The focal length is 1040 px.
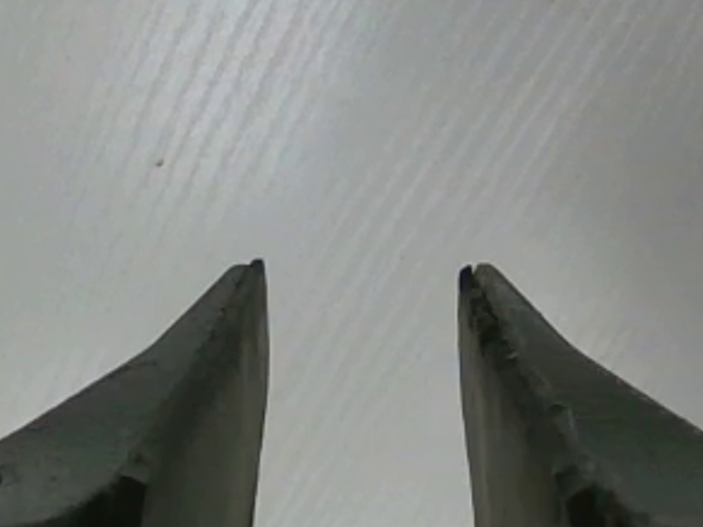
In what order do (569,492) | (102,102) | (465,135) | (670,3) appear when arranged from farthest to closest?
(102,102), (465,135), (670,3), (569,492)

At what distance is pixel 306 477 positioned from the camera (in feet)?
0.871

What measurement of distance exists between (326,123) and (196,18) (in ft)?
0.125

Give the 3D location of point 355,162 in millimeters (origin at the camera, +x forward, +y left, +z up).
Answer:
(232, -1, 23)

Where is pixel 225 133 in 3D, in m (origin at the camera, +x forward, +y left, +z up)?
(0.239, 0.029, 0.030)

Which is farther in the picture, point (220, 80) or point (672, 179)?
point (220, 80)

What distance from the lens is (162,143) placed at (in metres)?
0.245

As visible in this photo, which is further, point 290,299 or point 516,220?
point 290,299

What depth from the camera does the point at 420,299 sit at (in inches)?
9.41

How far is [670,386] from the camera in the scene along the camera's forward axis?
0.228 meters

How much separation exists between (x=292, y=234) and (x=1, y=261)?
0.268ft

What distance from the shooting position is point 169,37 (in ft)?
0.771

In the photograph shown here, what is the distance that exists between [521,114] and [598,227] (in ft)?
0.096

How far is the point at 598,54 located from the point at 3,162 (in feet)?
0.485

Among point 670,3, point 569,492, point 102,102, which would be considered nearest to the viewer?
point 569,492

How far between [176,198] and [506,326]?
14.7 cm

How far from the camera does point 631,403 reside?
0.097 m

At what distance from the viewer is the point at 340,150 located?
23.2 cm

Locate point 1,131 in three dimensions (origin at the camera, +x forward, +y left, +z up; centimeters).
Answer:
(25.8, 8.7, 3.3)

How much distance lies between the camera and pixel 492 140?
221 mm

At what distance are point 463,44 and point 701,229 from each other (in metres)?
0.063

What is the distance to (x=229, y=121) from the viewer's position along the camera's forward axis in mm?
238

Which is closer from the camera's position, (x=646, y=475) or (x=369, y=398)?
(x=646, y=475)
